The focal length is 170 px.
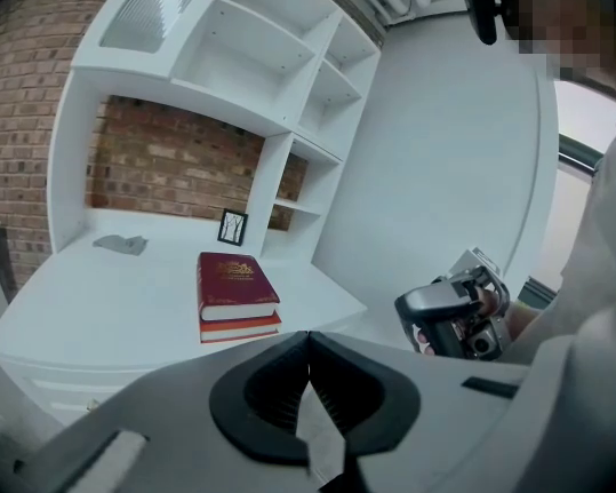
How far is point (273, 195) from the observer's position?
601mm

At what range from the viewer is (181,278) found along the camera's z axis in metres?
0.413

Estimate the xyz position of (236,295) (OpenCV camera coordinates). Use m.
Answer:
(-0.142, 0.097, 0.319)

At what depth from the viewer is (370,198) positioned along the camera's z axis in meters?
0.968

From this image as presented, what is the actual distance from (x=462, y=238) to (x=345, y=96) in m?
0.836

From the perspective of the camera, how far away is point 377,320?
886 millimetres

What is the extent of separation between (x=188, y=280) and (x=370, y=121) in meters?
1.307

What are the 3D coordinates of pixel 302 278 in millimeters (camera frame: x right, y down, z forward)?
(-22, 125, 665)

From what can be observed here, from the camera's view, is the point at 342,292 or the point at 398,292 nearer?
the point at 342,292

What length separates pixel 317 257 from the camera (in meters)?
1.264

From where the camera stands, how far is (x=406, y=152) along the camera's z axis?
0.804m

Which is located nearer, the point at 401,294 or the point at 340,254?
the point at 401,294

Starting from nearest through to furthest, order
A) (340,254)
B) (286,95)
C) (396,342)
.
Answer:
(286,95), (396,342), (340,254)

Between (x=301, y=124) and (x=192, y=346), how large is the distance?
955 mm

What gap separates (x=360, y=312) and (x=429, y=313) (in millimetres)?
477

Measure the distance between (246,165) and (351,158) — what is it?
0.699 m

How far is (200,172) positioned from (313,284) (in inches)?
27.03

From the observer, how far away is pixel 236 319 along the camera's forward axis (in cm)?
31.5

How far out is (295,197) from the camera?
1.006m

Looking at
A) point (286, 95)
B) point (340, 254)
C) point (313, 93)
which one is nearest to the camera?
point (286, 95)

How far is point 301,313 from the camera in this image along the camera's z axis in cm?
46.3

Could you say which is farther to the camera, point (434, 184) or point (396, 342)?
point (396, 342)

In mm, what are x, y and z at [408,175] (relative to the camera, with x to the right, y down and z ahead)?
(529, -374, 801)
